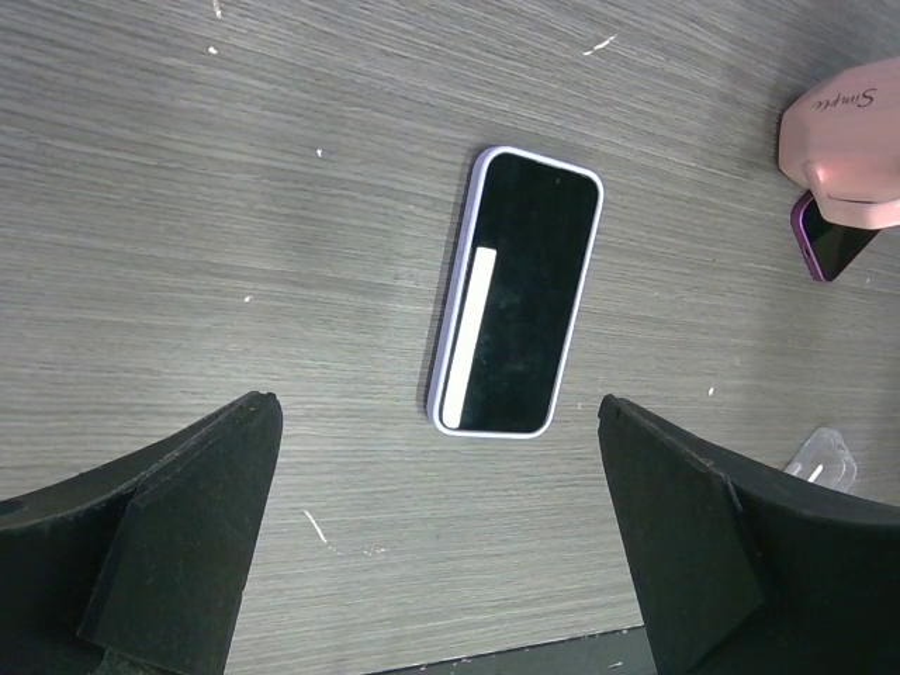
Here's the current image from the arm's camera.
- distance between the phone located at x=532, y=204 and the pink mug located at x=838, y=146: 18.5 centimetres
- the phone located at x=532, y=204 major axis length: 14.9 centimetres
- depth to the phone located at x=532, y=204: 28.1 centimetres
- range to the pink mug located at x=838, y=146: 30.9 centimetres
